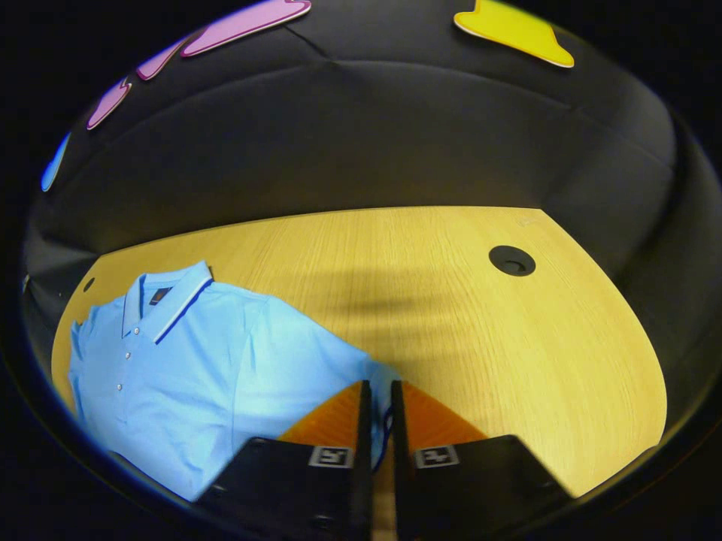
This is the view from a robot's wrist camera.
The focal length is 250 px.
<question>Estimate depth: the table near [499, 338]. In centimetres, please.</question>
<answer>Seen from the camera, the table near [499, 338] lies at a depth of 16.0 centimetres.</answer>
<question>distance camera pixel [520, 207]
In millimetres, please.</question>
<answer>Pixel [520, 207] sits 320 millimetres from the camera.</answer>
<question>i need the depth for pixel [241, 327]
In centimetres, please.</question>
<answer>The z-distance from the camera to pixel [241, 327] is 19.7 centimetres.</answer>
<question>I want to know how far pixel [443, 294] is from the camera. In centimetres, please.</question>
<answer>Pixel [443, 294] appears at a camera distance of 20.5 centimetres.</answer>
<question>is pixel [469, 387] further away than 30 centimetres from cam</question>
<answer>No.</answer>
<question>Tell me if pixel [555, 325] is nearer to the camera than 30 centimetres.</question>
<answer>Yes.</answer>
